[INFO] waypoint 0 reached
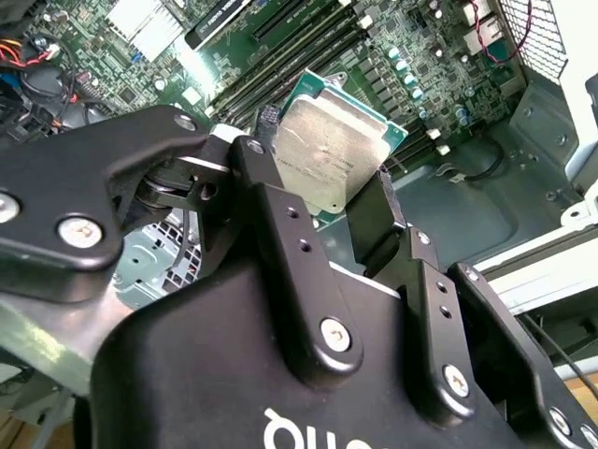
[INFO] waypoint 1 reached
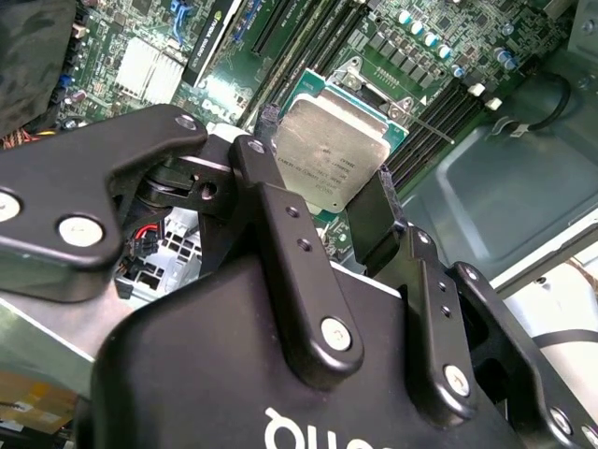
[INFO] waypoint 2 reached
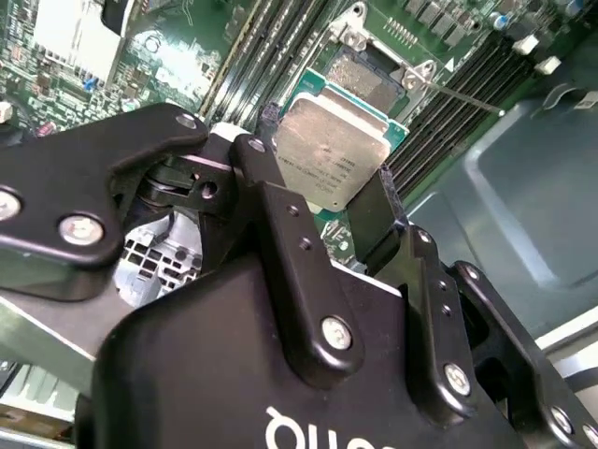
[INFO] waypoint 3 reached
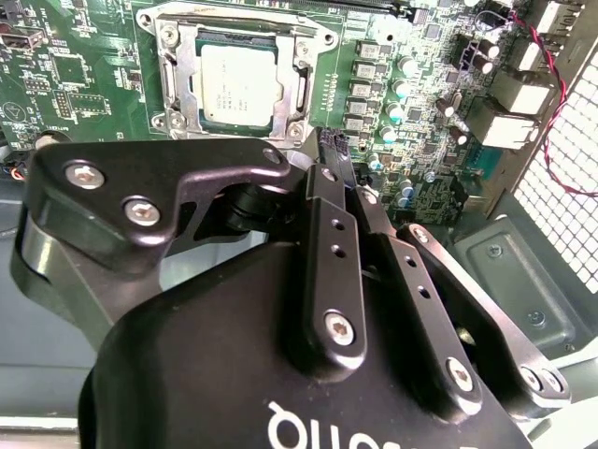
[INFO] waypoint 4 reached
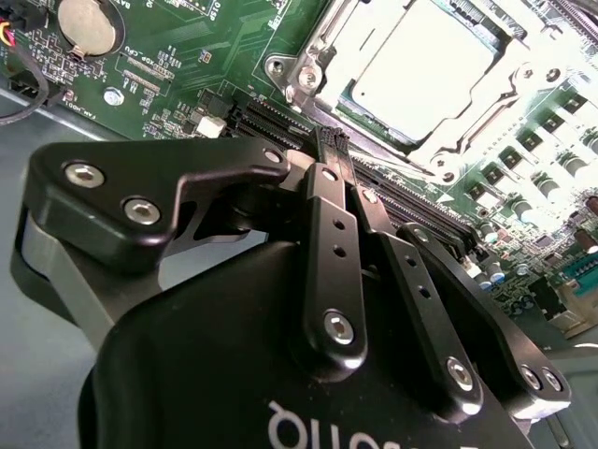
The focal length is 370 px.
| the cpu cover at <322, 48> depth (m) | 0.135 |
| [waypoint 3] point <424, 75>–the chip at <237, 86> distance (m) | 0.105 |
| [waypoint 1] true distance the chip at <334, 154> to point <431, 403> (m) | 0.096 |
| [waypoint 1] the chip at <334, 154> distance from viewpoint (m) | 0.143 |
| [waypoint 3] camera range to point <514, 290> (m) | 0.182 |
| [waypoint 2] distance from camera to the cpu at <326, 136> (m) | 0.139 |
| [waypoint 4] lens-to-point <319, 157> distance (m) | 0.140 |
